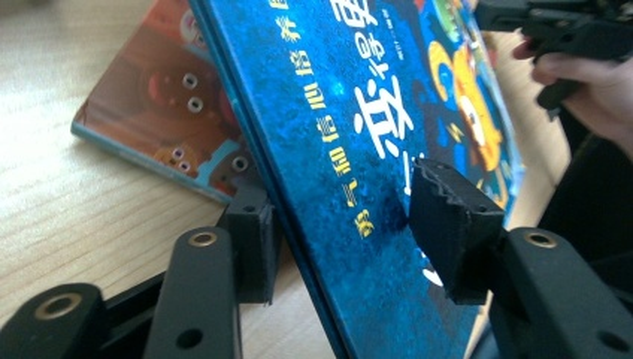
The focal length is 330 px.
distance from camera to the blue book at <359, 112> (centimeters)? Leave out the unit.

10.9

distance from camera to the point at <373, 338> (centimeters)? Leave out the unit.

8.8

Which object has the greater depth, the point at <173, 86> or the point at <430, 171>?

point at <173, 86>

